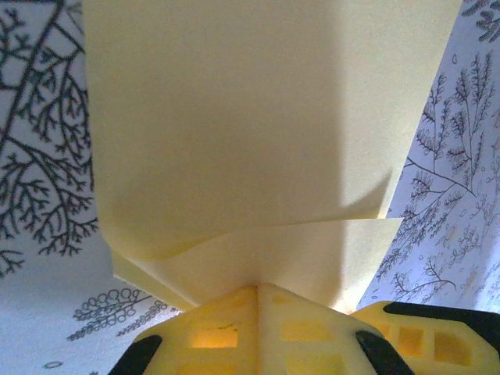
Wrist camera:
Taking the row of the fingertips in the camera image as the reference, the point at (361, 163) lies above it.
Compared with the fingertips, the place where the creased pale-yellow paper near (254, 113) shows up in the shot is higher.
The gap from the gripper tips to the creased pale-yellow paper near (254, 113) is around 6 centimeters.
